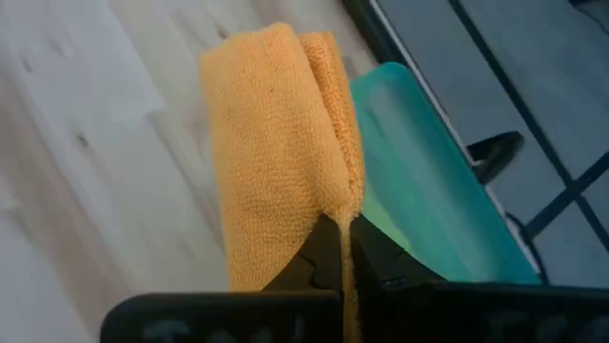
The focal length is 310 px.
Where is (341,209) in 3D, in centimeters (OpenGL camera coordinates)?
(1.2, -1.2, -10.0)

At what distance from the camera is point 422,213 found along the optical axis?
312mm

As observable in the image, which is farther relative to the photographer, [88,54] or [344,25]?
[344,25]

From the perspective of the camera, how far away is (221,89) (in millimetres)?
124

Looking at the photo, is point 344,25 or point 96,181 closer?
point 96,181

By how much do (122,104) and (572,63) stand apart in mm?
2217

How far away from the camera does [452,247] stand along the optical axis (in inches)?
12.13

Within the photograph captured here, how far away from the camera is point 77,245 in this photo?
0.757 ft

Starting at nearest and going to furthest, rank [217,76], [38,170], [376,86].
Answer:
[217,76] → [38,170] → [376,86]

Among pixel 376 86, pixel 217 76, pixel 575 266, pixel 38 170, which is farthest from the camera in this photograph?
pixel 575 266

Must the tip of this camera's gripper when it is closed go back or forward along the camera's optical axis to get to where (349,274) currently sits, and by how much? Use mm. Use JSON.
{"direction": "back", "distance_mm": 25}

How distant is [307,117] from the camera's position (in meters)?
0.110

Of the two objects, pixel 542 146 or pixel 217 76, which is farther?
pixel 542 146

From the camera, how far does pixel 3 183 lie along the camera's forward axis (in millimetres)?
228

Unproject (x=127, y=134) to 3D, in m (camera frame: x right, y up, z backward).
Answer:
(-0.150, 0.032, -0.258)

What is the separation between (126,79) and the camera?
0.878 feet

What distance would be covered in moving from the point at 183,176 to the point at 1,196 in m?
0.126

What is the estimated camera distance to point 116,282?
0.761 feet

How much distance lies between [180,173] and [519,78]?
1.798 m

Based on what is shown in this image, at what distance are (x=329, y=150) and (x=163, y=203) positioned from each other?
19.7 cm

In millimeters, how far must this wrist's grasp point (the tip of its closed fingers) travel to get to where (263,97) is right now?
54

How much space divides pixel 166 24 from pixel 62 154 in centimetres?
14.7

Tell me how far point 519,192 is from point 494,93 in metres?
0.479

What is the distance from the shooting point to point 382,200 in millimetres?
306

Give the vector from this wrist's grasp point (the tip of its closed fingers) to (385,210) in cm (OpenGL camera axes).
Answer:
(6.9, -1.8, -19.6)

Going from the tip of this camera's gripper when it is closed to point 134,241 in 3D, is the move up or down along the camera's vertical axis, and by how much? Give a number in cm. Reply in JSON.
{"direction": "down", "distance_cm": 3.6}

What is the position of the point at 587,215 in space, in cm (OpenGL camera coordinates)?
(134.6, -20.5, -145.7)
